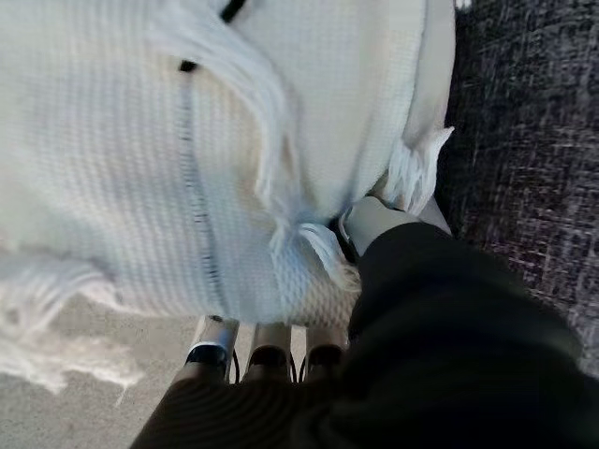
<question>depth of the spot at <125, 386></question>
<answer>Roughly 36.9 cm.</answer>
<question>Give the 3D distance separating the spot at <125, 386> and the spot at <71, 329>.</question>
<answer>About 9.9 cm apart.</answer>
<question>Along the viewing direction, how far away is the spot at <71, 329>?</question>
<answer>Around 34.4 cm.</answer>
